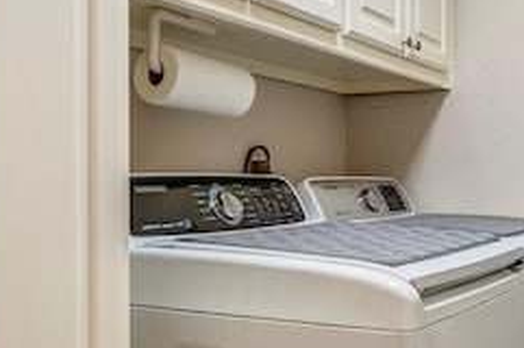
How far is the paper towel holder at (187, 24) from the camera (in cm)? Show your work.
Edge pixels: (156, 8), (156, 86)
True size ≈ 15.9 cm
Size in the image = 86 − 8 = 78 px
Focal length ≈ 700 px
Distance from the camera = focal length × true size / size in the image = 700 × 15.9 / 78 = 142.7 cm
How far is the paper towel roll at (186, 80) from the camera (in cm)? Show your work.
Edge pixels: (130, 70), (256, 90)
True size ≈ 26.6 cm
Size in the image = √((256 − 130)² + (90 − 70)²) = 128 px
Distance from the camera = focal length × true size / size in the image = 700 × 26.6 / 128 = 145.5 cm
